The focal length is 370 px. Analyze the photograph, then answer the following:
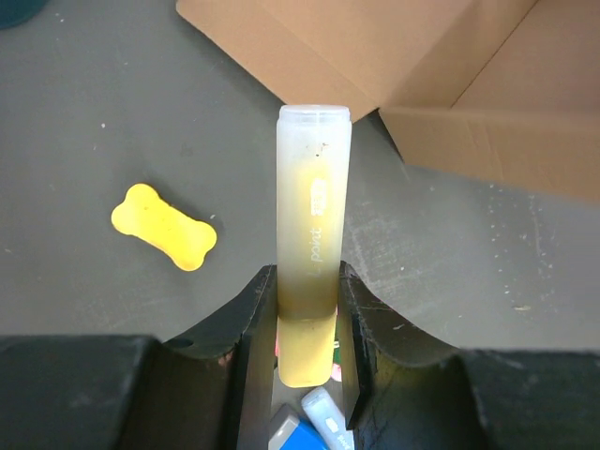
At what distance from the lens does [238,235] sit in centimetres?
29.4

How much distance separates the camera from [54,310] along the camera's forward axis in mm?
263

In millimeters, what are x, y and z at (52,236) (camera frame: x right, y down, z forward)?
(-185, 8, 265)

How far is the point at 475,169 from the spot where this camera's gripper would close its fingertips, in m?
0.17

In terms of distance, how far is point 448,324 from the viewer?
332 mm

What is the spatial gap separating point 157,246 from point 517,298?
0.33 m

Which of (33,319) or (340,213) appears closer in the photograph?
(340,213)

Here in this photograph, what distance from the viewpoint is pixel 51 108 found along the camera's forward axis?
0.881 feet

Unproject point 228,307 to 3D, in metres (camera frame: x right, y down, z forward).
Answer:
(-0.020, 0.022, 0.098)

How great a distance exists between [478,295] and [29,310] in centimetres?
36.8

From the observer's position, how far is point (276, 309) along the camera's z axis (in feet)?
0.41

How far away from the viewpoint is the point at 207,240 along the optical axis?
0.891 feet

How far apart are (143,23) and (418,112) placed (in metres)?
0.22

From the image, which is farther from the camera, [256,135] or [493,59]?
[493,59]

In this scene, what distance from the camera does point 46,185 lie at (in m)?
0.27

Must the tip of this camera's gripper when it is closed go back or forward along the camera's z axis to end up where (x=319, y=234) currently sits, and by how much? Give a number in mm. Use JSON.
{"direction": "back", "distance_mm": 26}

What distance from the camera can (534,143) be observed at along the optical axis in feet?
0.65

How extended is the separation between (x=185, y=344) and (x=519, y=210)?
0.37 meters

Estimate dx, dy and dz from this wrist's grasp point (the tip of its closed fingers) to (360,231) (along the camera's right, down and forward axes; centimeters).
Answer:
(4.7, -1.4, 16.8)

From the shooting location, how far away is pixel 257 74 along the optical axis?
0.29 m

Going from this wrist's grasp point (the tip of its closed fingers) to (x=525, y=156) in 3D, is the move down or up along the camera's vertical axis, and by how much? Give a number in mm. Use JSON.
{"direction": "up", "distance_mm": 59}

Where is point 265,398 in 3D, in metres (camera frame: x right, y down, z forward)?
(-0.011, 0.047, 0.098)

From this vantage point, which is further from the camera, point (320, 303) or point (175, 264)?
point (175, 264)

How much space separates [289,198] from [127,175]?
207 millimetres

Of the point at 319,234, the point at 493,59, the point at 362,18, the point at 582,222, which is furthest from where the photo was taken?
the point at 582,222

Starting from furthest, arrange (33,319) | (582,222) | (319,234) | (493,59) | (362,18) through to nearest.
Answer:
(582,222)
(493,59)
(362,18)
(33,319)
(319,234)

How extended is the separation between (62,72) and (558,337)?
0.49 metres
